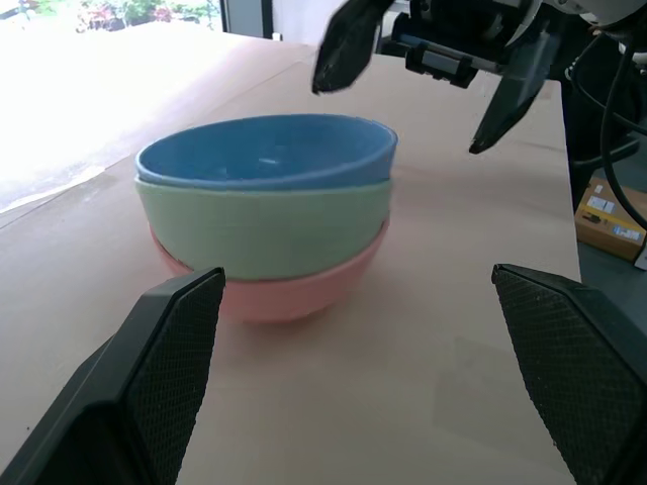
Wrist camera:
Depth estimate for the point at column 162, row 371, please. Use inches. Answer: 2.6
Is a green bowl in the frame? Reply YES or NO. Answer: YES
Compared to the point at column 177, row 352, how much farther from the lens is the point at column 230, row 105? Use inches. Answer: 15.1
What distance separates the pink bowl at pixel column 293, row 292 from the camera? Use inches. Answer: 6.7
